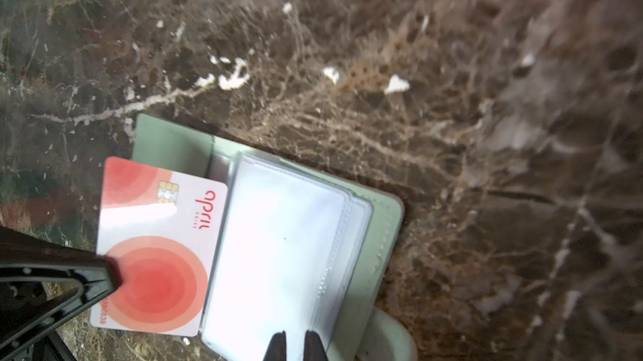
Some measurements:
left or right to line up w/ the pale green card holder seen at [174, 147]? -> Left
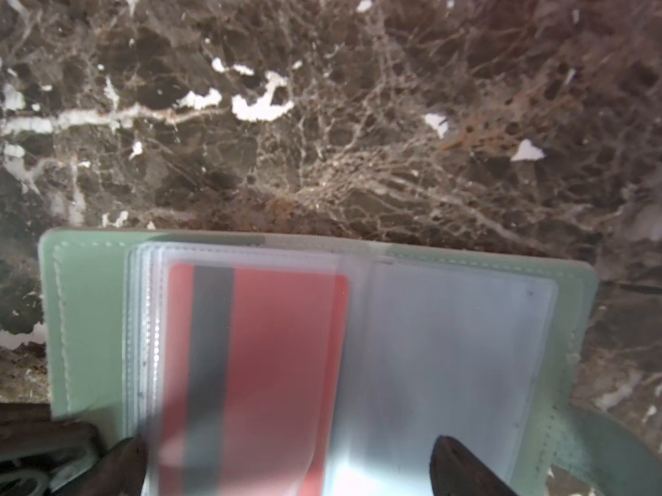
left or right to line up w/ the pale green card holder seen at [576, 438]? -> Right
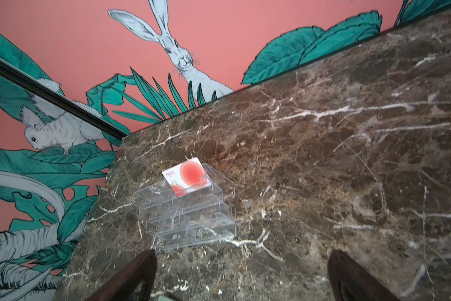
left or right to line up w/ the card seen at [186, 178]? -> Left
